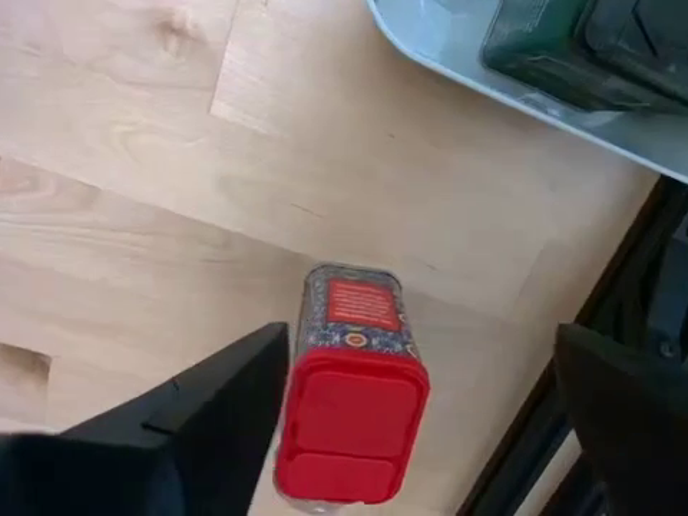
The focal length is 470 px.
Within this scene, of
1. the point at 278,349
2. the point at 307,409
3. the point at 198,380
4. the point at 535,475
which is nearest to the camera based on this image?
the point at 198,380

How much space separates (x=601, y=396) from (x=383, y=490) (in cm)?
11.2

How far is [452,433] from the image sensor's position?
0.876 feet

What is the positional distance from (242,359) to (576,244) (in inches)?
7.62

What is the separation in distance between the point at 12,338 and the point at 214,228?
11.9 cm

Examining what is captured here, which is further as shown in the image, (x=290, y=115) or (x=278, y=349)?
(x=290, y=115)

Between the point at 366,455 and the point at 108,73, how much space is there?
0.588ft

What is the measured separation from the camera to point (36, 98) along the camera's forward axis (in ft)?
0.642

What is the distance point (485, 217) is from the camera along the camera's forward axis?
216 millimetres

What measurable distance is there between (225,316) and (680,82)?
0.203m

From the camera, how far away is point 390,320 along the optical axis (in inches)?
7.16

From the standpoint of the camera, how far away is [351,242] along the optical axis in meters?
0.221

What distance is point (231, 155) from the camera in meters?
0.205

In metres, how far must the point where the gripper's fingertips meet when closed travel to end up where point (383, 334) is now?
0.064

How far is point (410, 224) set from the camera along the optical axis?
21.8cm

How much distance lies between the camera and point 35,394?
0.251 meters

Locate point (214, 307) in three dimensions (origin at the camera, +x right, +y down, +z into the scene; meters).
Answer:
(-0.063, 0.024, 0.233)

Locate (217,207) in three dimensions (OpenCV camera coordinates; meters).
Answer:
(-0.057, -0.023, 0.214)

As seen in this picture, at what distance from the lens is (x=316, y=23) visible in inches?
7.30

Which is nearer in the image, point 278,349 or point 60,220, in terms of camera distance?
point 278,349

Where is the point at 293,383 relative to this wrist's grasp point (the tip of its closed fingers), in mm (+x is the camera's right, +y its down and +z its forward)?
(-35, 23, 49)

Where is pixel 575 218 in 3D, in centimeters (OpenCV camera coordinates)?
(11.2, -1.9, 21.7)

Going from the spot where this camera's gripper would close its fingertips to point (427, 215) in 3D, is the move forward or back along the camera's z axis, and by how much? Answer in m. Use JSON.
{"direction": "forward", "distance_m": 0.108}

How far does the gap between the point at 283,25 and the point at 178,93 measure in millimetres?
51

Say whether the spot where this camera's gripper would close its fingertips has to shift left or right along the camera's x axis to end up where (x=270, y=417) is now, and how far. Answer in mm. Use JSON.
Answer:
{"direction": "left", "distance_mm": 33}

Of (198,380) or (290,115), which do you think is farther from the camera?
(290,115)

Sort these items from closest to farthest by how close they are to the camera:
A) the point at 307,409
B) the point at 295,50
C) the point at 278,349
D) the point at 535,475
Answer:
the point at 278,349 < the point at 307,409 < the point at 295,50 < the point at 535,475
